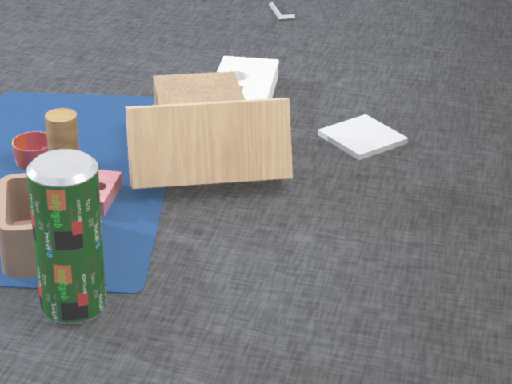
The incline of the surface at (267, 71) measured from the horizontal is 0 degrees.
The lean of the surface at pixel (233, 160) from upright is 24 degrees.
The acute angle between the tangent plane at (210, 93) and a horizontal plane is 0 degrees.
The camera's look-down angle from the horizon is 31 degrees.
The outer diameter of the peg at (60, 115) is 3 cm.
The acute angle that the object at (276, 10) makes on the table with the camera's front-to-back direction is 14 degrees.
